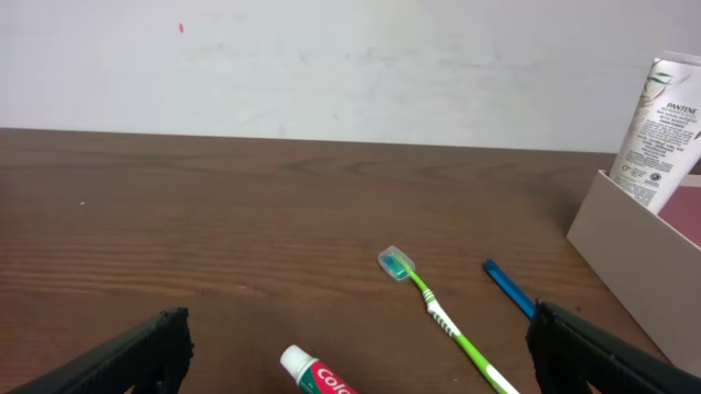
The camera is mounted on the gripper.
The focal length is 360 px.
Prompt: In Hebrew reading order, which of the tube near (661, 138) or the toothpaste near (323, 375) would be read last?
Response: The toothpaste.

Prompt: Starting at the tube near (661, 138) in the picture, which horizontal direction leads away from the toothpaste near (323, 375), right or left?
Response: Right.

